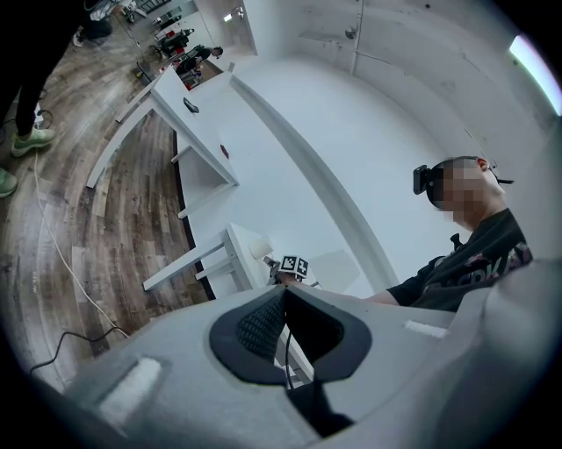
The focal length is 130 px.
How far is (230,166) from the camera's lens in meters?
1.22

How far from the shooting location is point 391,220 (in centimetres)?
83.6

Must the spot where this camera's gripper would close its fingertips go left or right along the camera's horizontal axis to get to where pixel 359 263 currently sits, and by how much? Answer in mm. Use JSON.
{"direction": "right", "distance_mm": 590}

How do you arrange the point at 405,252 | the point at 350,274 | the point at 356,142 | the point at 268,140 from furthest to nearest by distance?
the point at 268,140 > the point at 356,142 > the point at 405,252 > the point at 350,274

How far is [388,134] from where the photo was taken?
1.00 meters

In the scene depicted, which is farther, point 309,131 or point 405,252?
point 309,131

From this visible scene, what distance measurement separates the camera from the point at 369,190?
0.91 meters

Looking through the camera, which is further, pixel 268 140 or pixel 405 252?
pixel 268 140

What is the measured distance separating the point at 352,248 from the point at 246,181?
43.32 inches

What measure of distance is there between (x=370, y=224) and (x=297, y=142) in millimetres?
1021

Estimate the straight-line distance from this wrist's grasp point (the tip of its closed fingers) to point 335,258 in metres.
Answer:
0.45

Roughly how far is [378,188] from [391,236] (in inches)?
15.16

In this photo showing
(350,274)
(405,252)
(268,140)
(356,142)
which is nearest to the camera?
(350,274)

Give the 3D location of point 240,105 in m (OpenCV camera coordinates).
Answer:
(-0.611, -1.668, 1.513)

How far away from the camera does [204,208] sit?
1.20 meters

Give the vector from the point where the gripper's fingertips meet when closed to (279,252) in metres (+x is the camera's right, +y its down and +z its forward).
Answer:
(-0.031, 0.193, 0.925)

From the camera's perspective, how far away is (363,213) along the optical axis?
0.87m

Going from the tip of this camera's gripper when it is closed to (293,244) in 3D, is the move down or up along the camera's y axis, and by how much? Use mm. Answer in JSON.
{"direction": "down", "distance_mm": 130}

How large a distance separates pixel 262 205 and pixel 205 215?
1.870ft

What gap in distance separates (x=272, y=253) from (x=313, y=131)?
45.11 inches

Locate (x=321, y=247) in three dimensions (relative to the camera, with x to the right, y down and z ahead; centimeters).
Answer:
(30.8, 21.0, 100.9)

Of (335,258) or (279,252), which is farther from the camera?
(279,252)

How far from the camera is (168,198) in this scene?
110.8 centimetres

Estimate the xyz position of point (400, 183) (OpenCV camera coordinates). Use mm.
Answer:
(1001, -317, 887)

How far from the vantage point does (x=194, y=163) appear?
1.34 metres

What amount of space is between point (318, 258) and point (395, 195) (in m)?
0.92

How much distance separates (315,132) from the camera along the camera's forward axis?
1.08m
